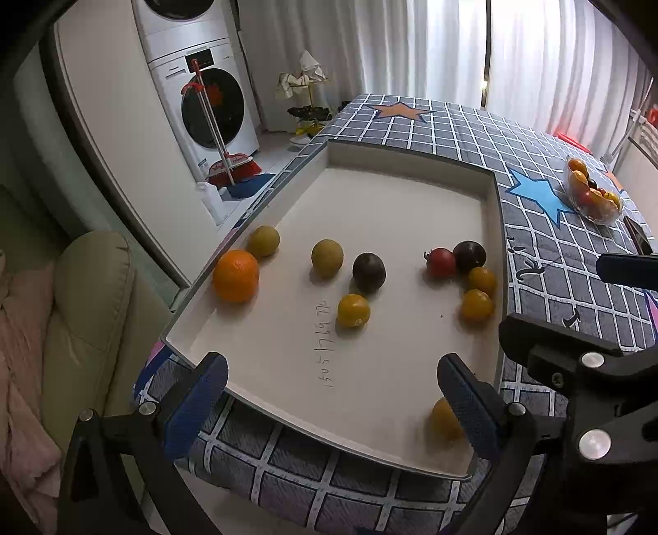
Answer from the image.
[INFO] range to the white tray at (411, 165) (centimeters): 26.6
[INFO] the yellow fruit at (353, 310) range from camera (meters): 0.161
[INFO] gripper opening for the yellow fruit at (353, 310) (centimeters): 2.2
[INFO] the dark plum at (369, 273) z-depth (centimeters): 17.5
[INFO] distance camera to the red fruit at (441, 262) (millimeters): 176
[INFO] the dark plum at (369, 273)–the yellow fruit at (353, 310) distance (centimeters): 3.1
